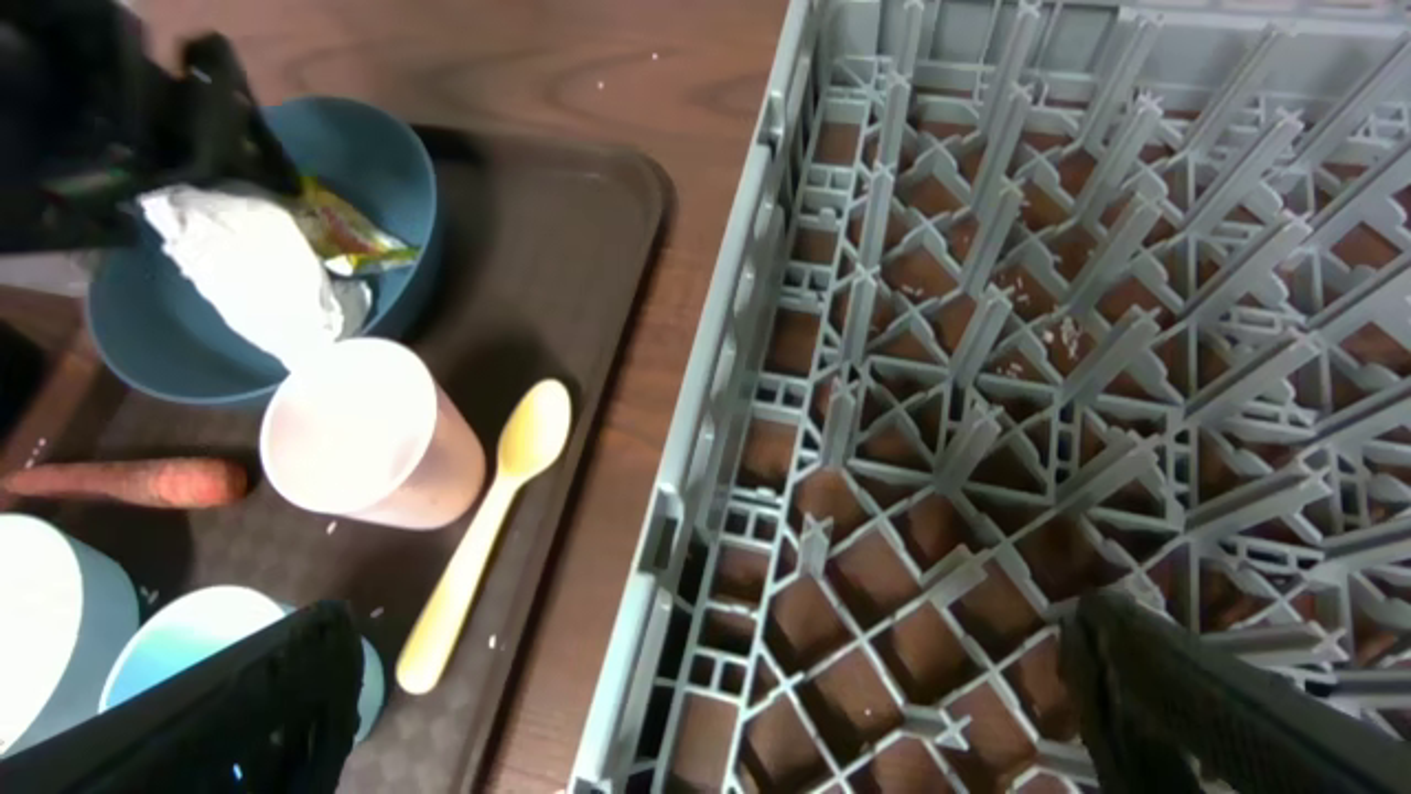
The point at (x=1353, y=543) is 21 mm above the table.
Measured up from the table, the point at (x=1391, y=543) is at 29 mm.
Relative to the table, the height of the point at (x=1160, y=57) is 36 mm.
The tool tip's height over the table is 239 mm.
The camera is 339 mm above the table.
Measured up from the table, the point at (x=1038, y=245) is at 24 mm.
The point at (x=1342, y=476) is 16 mm above the table.
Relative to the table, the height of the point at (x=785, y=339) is 0 mm.
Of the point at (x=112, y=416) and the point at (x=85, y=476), the point at (x=85, y=476) is higher.
